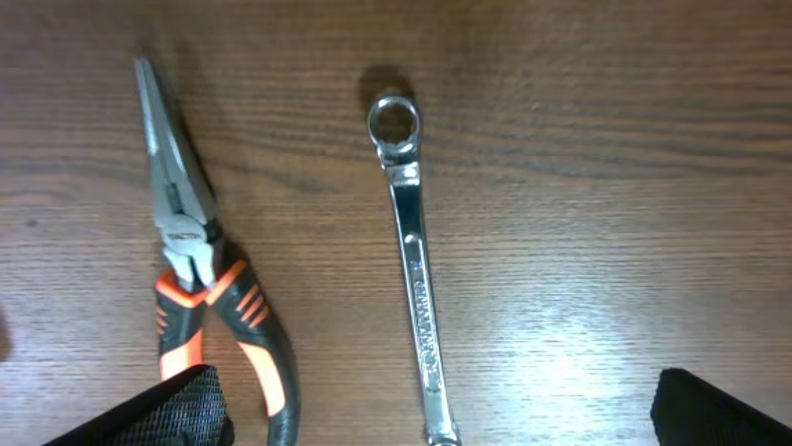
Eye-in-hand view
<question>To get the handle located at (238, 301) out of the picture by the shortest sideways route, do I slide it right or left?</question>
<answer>left</answer>
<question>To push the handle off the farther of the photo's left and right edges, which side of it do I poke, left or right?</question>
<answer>left</answer>
